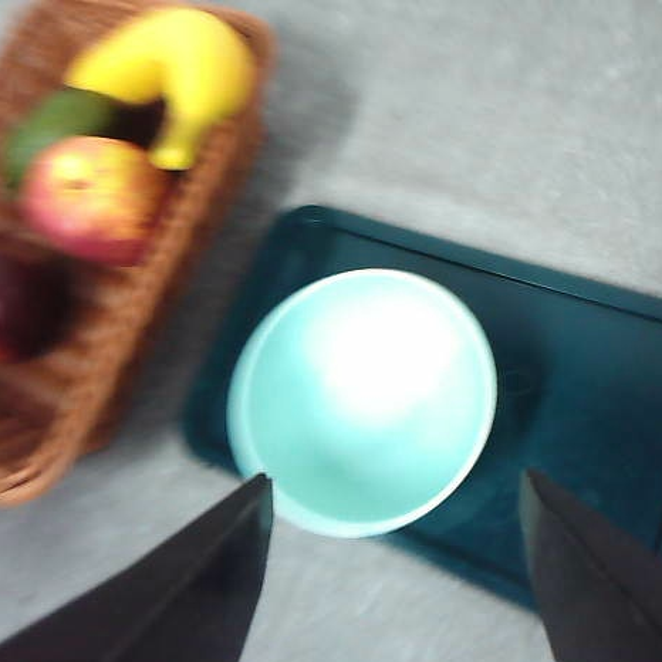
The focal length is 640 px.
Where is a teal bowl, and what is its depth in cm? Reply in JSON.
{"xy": [361, 398], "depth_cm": 34.4}
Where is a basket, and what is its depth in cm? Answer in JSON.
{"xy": [10, 425], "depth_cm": 37.5}
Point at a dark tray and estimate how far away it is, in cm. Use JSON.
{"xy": [620, 380], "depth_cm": 32.0}
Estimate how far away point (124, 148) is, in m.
0.348
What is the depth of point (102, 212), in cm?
34.0
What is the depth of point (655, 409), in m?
0.312
